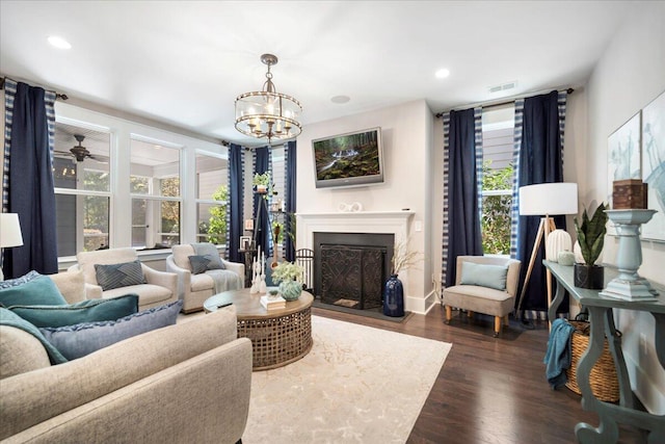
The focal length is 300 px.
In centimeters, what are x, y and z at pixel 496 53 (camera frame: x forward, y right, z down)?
(284, 156, -160)

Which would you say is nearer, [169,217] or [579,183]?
[579,183]

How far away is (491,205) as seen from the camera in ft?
13.7

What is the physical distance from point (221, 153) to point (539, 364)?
5716 mm

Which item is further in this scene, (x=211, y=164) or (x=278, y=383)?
(x=211, y=164)

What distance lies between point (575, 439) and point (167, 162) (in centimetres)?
592

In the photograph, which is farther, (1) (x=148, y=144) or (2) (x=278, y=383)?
(1) (x=148, y=144)

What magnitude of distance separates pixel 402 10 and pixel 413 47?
1.67 ft

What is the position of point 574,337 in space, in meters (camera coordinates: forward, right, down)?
(2.27, 1.84, 0.88)

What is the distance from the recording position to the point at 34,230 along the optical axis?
3451 mm

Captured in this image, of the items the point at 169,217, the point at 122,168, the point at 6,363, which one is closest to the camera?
the point at 6,363

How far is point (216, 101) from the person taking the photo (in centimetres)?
401

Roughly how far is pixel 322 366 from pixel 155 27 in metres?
3.15

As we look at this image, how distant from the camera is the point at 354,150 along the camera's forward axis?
4.27m

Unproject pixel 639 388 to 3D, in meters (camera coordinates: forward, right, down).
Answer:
(2.03, 2.09, 1.13)

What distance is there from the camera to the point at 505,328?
338 cm

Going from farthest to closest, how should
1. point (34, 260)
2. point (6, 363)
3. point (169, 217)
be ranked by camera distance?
point (169, 217), point (34, 260), point (6, 363)

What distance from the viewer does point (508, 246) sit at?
411cm

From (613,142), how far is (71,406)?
12.4 feet

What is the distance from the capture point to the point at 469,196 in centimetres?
409

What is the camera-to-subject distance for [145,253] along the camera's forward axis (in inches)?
181

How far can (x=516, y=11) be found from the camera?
2279mm

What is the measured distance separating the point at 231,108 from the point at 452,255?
12.4ft
